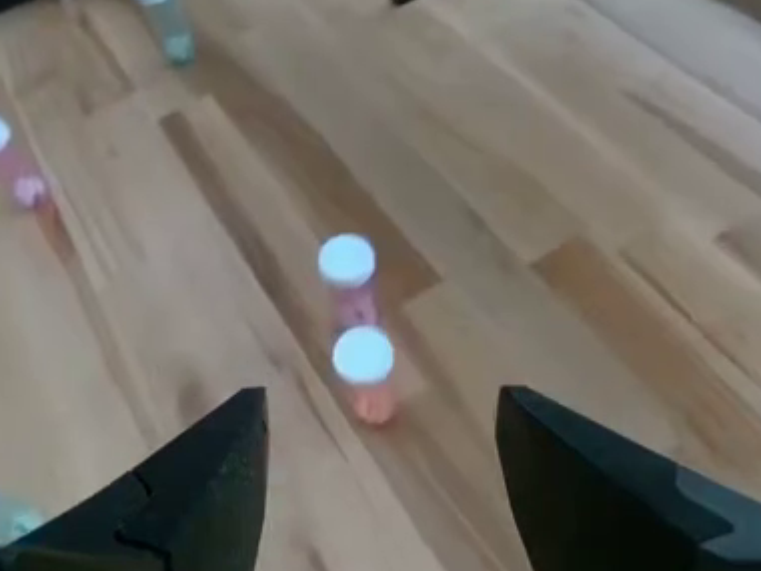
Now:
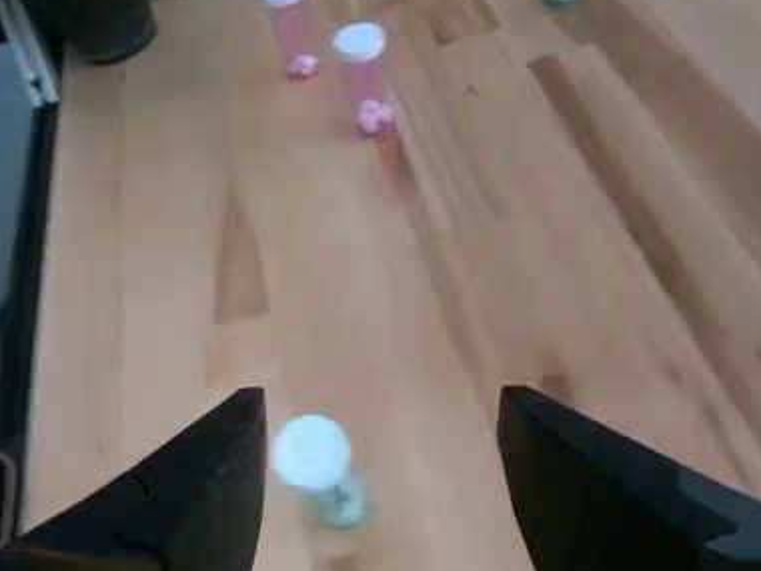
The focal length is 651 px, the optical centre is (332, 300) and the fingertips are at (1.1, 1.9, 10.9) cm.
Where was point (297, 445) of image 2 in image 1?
out of view
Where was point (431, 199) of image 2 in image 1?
[85, 254]
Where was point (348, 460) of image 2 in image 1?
out of view
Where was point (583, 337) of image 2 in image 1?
[211, 347]
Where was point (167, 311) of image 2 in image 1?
out of view
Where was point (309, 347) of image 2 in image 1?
out of view
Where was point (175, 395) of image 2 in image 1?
out of view
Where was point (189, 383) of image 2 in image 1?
out of view
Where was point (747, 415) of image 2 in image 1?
[326, 380]
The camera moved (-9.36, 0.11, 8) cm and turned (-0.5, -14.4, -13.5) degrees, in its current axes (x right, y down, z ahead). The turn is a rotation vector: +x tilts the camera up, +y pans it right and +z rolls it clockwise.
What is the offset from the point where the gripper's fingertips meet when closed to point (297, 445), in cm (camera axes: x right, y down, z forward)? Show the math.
Same point in image 1: out of view, so can't triangulate
Depth ≈ 22.5 cm
Right of the camera = (x - centre x) · depth / focal length = (297 - 332) · 22.5 / 651 = -1.2 cm
Down from the camera = (y - centre y) · depth / focal length = (445 - 300) · 22.5 / 651 = 5.0 cm
From the fingertips = (right, down, depth) - fingertips = (-1.2, 5.0, 22.5) - (1.1, 1.9, 10.9) = (-2.3, 3.1, 11.6) cm
Would closing now pinch that exact spot? no
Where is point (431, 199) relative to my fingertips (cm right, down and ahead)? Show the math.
Same point in image 1: (85, 254)
Lens distortion: small
Without the rotation = (85, 254) rotated by (0.5, 14.4, 13.5) degrees = (275, 216)
Shift in x = 275 - 431 = -156 px
Pixels from centre = 275 - 332 = -57 px
Depth = (focal length · move right - pixels from centre · move ahead) / shift = (651 · (-9.36) - (-57) · 8) / (-156) = (-6093.36 - (-456)) / (-156) = -5637.36 / (-156) = 36.1 cm
Right of the camera = (x - centre x) · depth / focal length = (431 - 332) · 36.1 / 651 = 5.5 cm
Down from the camera = (y - centre y) · depth / focal length = (199 - 300) · 36.1 / 651 = -5.6 cm
From the fingertips = (right, down, depth) - fingertips = (5.5, -5.6, 36.1) - (1.1, 1.9, 10.9) = (4.4, -7.5, 25.2) cm
Would closing now pinch that exact spot? no
